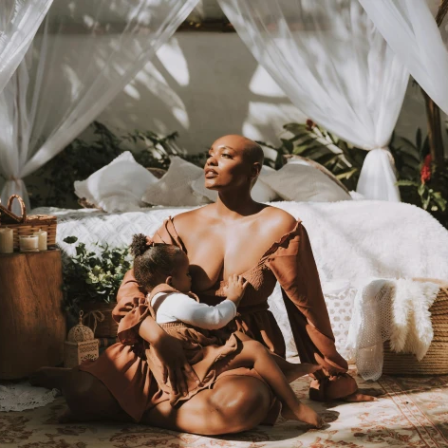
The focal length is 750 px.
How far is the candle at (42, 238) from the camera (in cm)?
373.6
